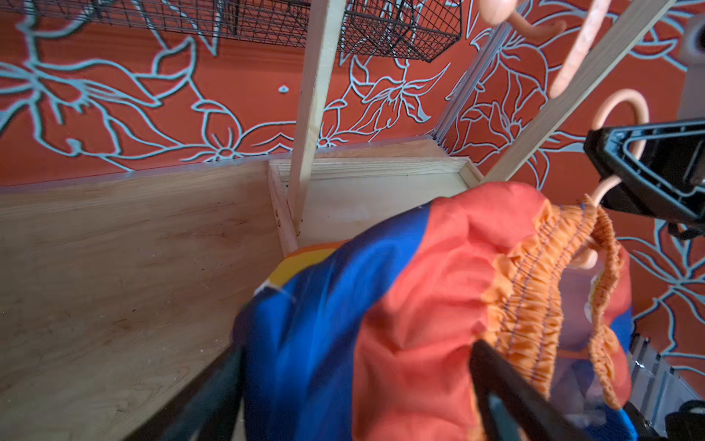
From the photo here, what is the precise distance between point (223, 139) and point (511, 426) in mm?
563

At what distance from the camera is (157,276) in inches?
13.67

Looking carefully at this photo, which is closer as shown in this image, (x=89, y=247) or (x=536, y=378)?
(x=536, y=378)

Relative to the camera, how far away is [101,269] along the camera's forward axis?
1.091ft

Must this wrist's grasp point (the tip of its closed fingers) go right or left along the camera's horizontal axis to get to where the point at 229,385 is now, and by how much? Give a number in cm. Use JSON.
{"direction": "left", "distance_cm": 4.2}

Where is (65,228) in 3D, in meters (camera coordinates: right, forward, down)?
(-0.411, 0.347, 0.021)

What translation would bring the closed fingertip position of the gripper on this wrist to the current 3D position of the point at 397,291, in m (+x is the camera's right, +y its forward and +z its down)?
(0.019, 0.023, -0.015)

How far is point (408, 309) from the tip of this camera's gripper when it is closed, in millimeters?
35

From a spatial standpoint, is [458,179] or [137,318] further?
[458,179]

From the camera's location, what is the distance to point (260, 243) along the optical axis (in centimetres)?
42.4

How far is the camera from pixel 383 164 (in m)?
0.60

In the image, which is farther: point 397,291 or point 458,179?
point 458,179

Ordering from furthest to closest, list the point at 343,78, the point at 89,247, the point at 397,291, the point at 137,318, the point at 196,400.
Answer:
the point at 343,78 → the point at 89,247 → the point at 137,318 → the point at 397,291 → the point at 196,400

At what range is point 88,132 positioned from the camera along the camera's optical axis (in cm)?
37.6

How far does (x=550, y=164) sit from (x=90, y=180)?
3.213 feet

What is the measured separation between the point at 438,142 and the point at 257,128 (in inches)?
24.67

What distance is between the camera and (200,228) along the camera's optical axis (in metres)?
0.41

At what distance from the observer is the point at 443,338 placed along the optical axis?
0.382 feet

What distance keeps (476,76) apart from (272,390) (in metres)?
0.87

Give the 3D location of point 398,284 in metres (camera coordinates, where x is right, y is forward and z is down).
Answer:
(0.020, 0.119, 0.032)

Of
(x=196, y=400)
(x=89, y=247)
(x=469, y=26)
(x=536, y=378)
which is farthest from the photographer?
(x=469, y=26)

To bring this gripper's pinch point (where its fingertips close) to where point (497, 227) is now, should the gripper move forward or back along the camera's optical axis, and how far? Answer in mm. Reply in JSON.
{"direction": "forward", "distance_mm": 54}

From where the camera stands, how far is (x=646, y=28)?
14.85 inches

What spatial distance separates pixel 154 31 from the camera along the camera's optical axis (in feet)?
1.10

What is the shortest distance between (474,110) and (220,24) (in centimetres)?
70.4

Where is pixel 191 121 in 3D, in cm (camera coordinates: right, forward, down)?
(-29.6, 44.1, -15.4)
